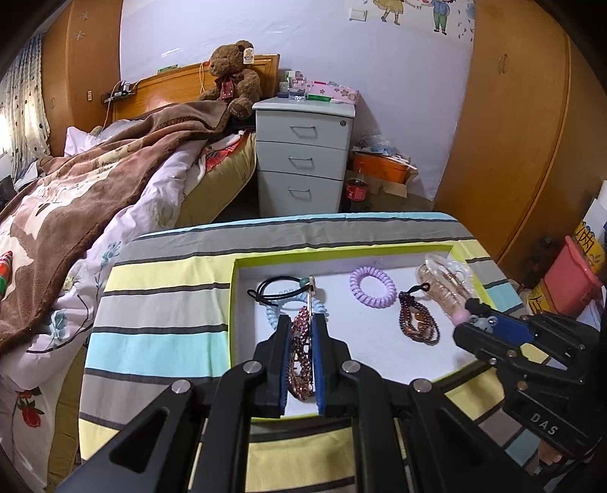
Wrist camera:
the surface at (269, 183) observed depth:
1.016 m
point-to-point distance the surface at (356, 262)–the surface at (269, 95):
1.173 m
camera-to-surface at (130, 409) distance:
0.133 m
